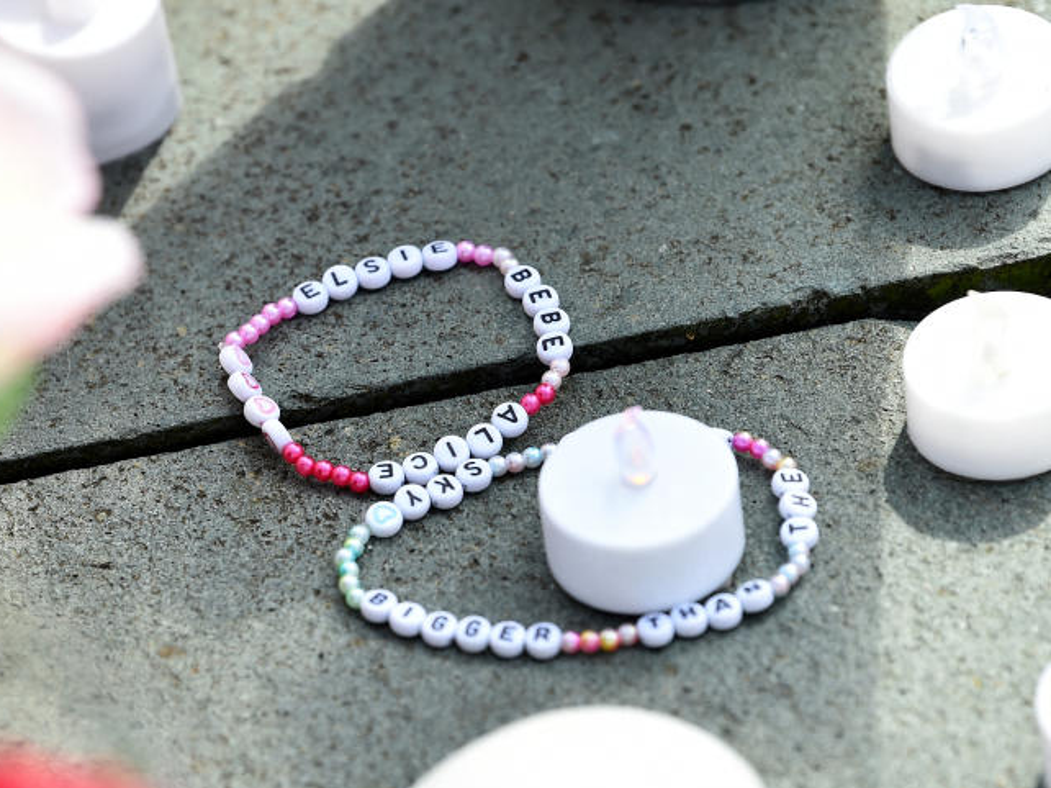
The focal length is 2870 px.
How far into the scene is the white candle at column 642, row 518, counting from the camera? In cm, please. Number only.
53.1
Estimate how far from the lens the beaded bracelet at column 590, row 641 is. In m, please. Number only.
0.535
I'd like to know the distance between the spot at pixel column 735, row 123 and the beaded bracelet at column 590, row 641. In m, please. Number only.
0.161
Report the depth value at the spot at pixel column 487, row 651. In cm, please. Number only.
54.3
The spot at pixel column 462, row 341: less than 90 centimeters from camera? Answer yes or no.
Yes
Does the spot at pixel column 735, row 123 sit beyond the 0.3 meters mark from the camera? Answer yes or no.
Yes
